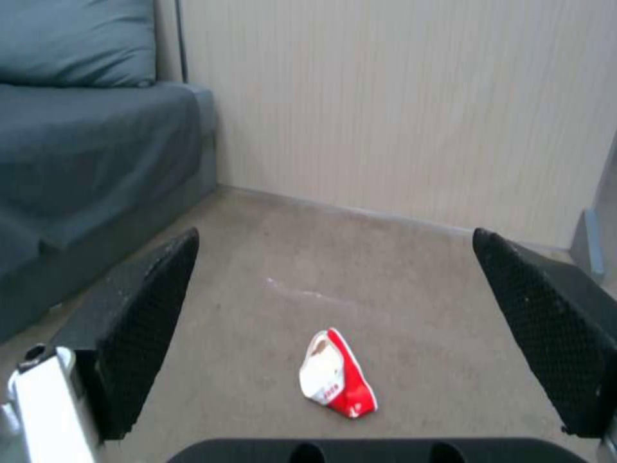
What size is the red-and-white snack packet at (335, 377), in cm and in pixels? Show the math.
Actual size ≈ 10.7 cm
Edge pixels: (303, 394), (358, 365)
Size in the image = √((358 - 303)² + (394 - 365)²) = 62 px
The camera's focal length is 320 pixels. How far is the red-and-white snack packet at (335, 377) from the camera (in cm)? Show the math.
Distance from the camera = focal length · actual size / size in the image = 320 · 10.7 / 62 = 55.2 cm
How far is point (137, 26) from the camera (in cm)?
102.0
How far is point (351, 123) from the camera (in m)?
1.05
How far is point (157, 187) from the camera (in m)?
0.89
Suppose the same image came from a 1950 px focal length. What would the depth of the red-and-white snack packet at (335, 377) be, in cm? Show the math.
Distance from the camera = focal length · actual size / size in the image = 1950 · 10.7 / 62 = 336.5 cm
